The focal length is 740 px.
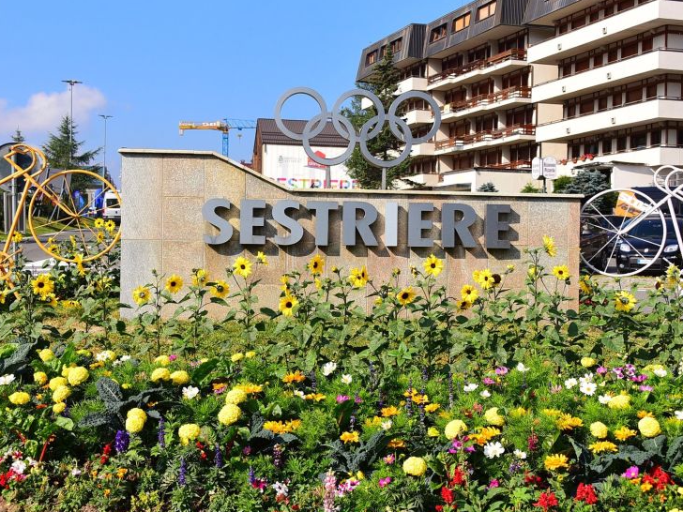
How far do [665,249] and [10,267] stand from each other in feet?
43.8

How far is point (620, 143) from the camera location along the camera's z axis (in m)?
40.8

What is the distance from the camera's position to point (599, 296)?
5.52m

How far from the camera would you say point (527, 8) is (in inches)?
1789

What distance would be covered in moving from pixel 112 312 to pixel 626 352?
616 centimetres

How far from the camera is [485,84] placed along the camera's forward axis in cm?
5208

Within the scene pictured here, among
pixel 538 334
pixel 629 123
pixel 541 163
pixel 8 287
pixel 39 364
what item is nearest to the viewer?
pixel 39 364

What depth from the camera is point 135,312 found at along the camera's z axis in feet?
29.4

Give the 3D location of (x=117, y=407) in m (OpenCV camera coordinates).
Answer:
(-1.09, 0.74, 3.62)

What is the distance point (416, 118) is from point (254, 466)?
183 ft

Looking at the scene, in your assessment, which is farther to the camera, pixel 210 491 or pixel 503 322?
pixel 503 322

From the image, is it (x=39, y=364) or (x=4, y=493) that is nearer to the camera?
(x=4, y=493)

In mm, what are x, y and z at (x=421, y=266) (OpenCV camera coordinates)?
(999, 134, 9201)

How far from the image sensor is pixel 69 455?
366 cm

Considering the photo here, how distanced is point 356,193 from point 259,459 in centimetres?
604

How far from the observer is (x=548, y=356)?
4788 mm

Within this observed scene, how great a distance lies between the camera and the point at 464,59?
54.1 metres

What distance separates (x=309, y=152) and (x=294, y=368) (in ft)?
18.7

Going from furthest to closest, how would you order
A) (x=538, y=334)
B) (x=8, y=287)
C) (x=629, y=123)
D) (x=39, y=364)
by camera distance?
(x=629, y=123) → (x=8, y=287) → (x=538, y=334) → (x=39, y=364)

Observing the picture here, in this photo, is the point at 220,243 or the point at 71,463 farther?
the point at 220,243

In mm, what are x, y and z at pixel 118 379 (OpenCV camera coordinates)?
(-1205, 667, 4011)

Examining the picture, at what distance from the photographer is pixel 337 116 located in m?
9.77

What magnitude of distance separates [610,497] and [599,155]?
41435 mm
